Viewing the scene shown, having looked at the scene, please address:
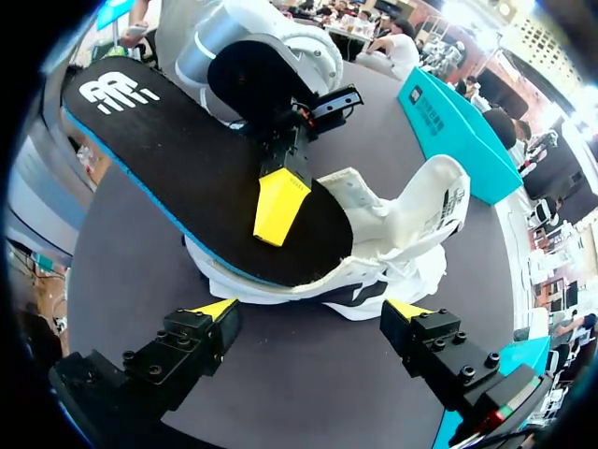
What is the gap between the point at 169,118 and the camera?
68 mm

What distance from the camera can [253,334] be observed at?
180mm

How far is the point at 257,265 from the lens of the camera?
0.098m

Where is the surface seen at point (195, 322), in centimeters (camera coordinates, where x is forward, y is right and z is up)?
(6.3, -4.7, -3.7)

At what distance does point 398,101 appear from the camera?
1.592ft

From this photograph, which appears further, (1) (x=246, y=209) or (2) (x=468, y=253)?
(2) (x=468, y=253)

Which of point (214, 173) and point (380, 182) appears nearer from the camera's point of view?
point (214, 173)

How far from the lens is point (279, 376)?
0.166 metres

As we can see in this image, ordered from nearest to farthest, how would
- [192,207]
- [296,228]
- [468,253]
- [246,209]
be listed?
1. [192,207]
2. [246,209]
3. [296,228]
4. [468,253]

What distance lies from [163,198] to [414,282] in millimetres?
208

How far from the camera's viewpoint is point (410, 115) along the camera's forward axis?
428 mm

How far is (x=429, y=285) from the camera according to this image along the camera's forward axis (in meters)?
0.184

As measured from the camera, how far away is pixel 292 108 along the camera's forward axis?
11.8cm

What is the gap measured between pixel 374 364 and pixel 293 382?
0.099 m

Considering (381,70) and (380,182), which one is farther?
(381,70)

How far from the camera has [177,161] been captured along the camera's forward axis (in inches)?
2.76

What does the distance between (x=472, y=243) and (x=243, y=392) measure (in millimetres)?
467

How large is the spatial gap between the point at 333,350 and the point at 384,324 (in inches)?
4.69

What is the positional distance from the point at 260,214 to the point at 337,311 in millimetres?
158

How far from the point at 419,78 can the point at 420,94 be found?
67mm

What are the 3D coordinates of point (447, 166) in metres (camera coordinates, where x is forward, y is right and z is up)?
(0.108, 0.093, 0.044)

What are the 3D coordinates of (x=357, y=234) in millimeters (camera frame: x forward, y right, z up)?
(169, 39, -4)

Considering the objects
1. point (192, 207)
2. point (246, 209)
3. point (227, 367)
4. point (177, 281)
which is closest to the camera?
point (192, 207)
